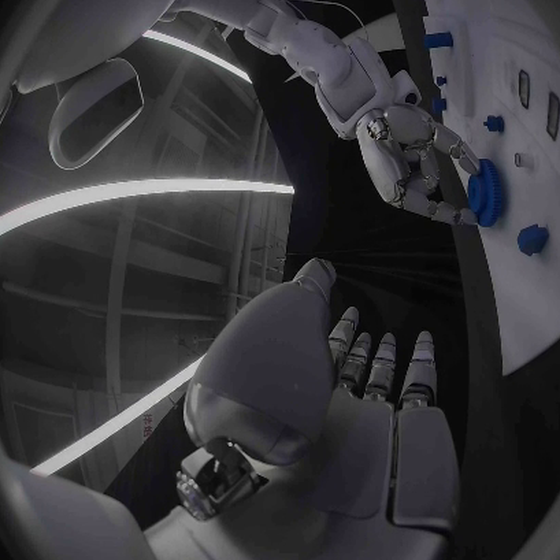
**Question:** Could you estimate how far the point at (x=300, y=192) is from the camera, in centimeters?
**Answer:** 165.7cm

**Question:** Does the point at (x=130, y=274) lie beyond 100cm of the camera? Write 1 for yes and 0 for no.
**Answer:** 1

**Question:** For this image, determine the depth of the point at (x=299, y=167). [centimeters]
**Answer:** 156.2cm

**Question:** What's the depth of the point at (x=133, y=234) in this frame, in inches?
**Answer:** 63.0in

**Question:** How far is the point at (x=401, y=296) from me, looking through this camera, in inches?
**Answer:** 30.5in

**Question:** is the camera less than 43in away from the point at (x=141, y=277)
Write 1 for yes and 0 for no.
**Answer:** 0

